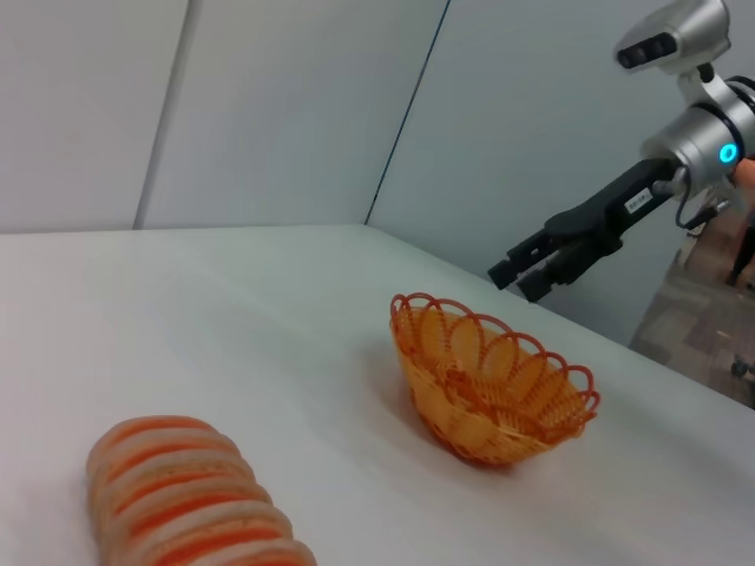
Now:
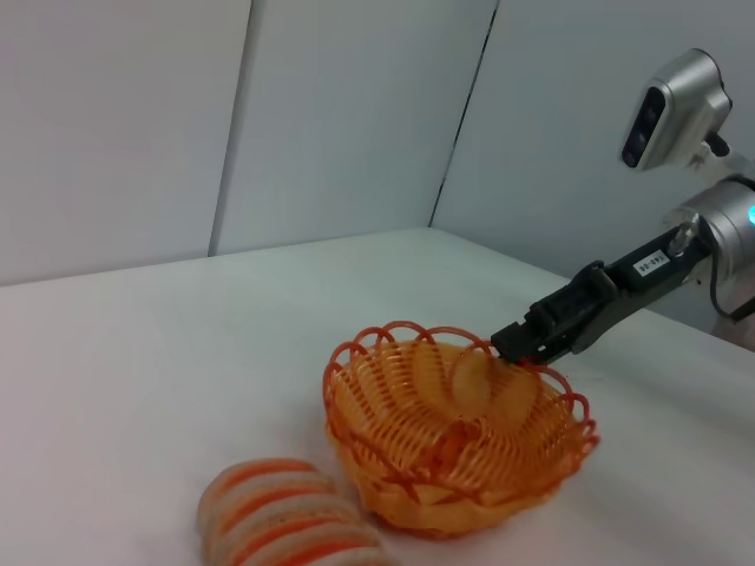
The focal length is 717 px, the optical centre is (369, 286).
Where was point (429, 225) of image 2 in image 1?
[366, 223]
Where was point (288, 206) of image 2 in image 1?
[222, 187]
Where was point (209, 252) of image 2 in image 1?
[135, 225]
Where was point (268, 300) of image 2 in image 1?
[191, 275]
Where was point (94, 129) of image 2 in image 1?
[20, 84]
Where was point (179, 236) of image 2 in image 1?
[104, 205]
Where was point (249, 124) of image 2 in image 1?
[185, 98]
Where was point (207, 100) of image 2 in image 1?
[142, 69]
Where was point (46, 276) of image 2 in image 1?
out of view
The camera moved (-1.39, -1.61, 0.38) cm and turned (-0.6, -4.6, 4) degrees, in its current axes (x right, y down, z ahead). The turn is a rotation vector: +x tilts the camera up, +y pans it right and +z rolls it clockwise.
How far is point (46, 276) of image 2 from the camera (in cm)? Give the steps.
In image 1: out of view, so can't triangulate
Depth: about 49.0 cm
